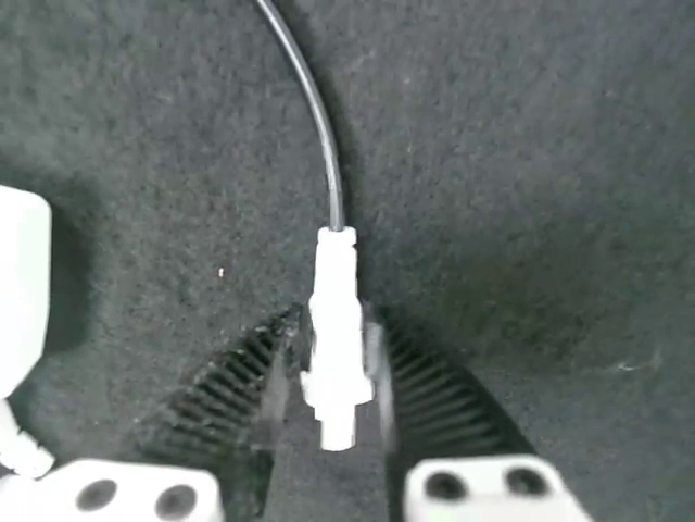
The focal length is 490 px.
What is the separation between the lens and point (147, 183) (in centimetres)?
11.1

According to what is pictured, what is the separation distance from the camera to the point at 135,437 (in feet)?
0.28

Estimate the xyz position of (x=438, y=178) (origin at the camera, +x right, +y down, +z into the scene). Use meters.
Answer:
(0.021, -0.016, 0.107)

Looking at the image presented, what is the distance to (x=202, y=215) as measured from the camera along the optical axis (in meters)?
0.11

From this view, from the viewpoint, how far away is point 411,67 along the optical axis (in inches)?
3.89

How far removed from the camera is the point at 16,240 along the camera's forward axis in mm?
103

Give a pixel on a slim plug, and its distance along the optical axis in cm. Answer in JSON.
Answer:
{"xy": [335, 360], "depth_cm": 11.5}

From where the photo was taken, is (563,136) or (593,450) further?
(593,450)

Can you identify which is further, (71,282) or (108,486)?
(71,282)

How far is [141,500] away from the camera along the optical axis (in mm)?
73

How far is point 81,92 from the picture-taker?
10.4 cm

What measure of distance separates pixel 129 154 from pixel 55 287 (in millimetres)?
41

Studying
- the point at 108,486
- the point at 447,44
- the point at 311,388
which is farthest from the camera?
the point at 311,388

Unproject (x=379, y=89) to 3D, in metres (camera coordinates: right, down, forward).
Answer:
(0.008, -0.033, 0.101)

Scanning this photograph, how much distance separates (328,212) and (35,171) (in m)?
0.07

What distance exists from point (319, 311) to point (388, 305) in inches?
0.70

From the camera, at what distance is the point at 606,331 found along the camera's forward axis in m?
0.12
